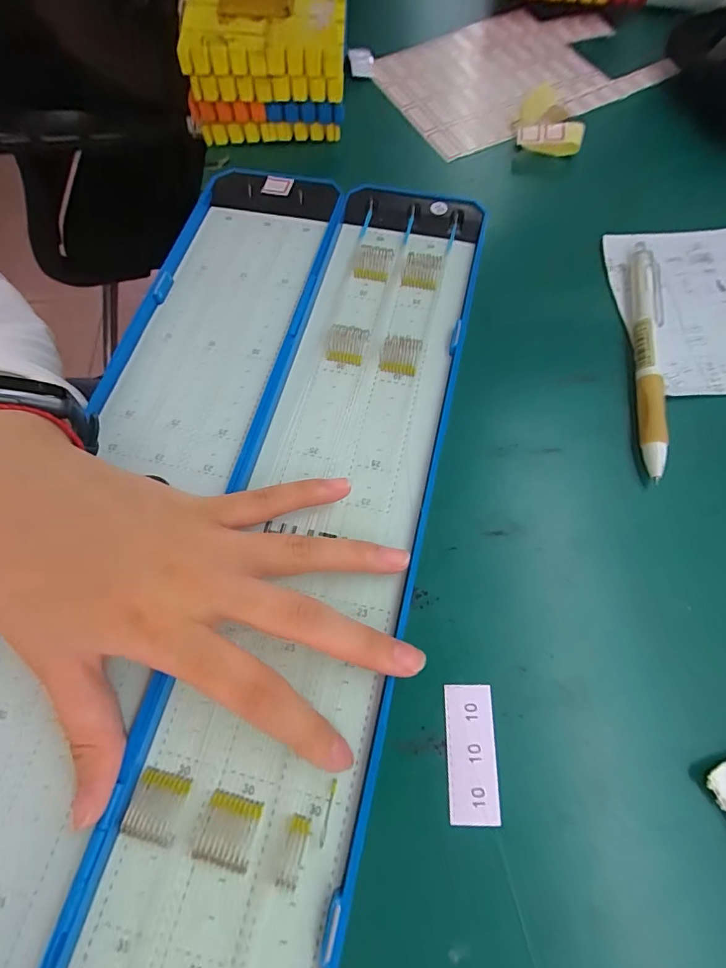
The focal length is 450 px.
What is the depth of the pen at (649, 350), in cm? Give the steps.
Edges: (638, 247), (656, 482)
Physical span parallel to the image plane ≈ 12.1 cm
Apparent span = sqrt((656 - 638)^2 + (482 - 247)^2) = 236 px
Distance from the camera = focal length * physical span / apparent span = 450 * 12.1 / 236 = 23.1 cm
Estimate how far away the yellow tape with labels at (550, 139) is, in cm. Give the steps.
Edges: (515, 138), (583, 138)
Physical span parallel to the image plane ≈ 4.5 cm
Apparent span = 583 - 515 = 68 px
Distance from the camera = focal length * physical span / apparent span = 450 * 4.5 / 68 = 29.8 cm
